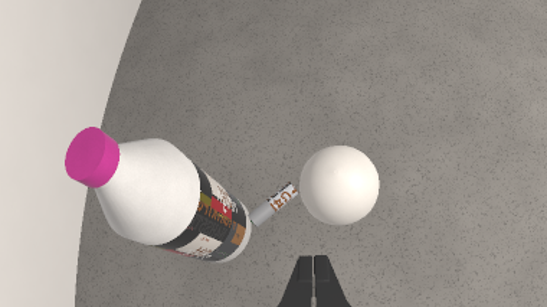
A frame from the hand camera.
Please give the horizontal and the vertical move that line up the jaws with the ball. In m, please. Round it. Format: JSON Use signs: + is right and up. -> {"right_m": 0.02, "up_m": 0.00}
Exercise: find the lateral displacement from the fingertips to the battery. In m, please. Round it. Format: JSON Positive means right. -> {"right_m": -0.04}
gripper to the bottle: go left or go right? Format: JSON -> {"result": "left"}
How far apart are the jaw tips and the surface at 452,16? In m, please. Round it. Format: JSON -> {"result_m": 0.36}
Would the gripper still be short of the ball after advancing 0.052 m in the direction it points? Format: JSON -> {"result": true}
